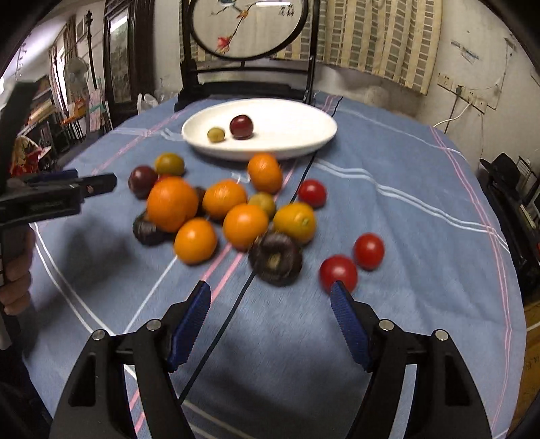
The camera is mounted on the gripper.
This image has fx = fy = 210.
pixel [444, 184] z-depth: 273 mm
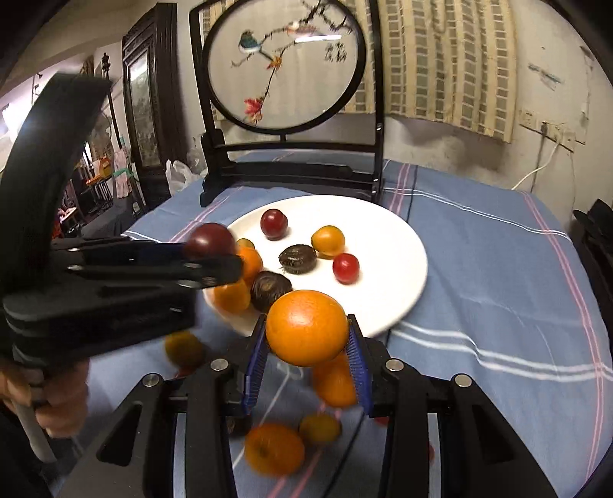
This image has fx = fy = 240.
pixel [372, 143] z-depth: 344 mm
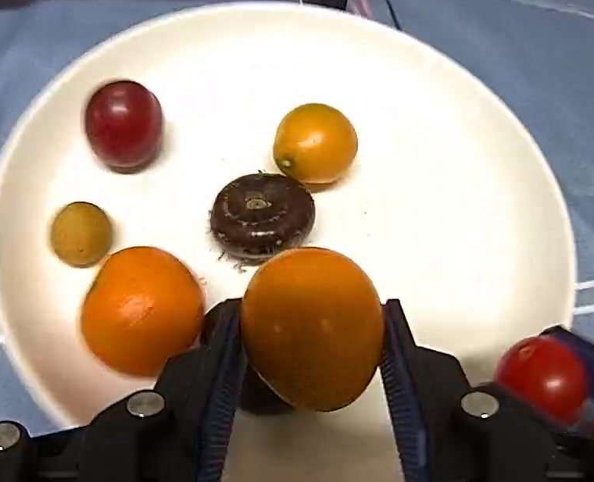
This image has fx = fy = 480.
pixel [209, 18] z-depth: 245 mm
